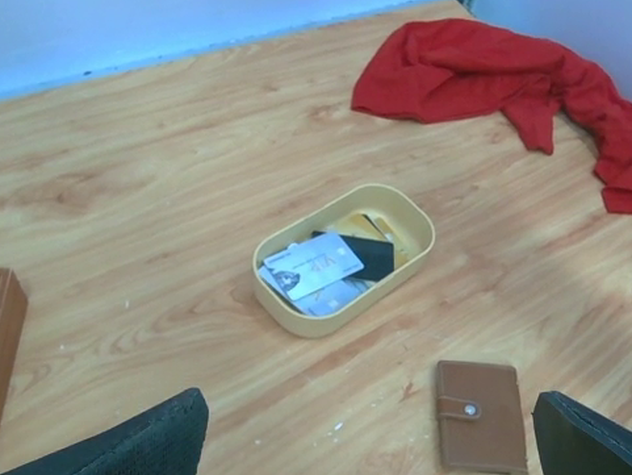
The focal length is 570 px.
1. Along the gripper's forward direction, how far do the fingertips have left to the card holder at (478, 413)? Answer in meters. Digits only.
0.183
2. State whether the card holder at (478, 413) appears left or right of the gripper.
right
